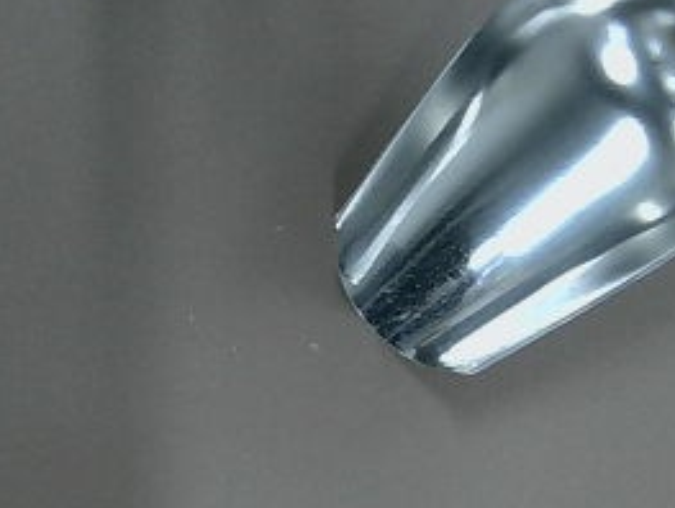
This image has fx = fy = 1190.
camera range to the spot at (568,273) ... 38.6 centimetres
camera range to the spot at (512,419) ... 40.4 centimetres
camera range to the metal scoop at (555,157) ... 39.2 centimetres
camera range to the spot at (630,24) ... 39.1 centimetres
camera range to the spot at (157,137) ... 41.4 centimetres
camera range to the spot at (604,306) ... 40.8 centimetres
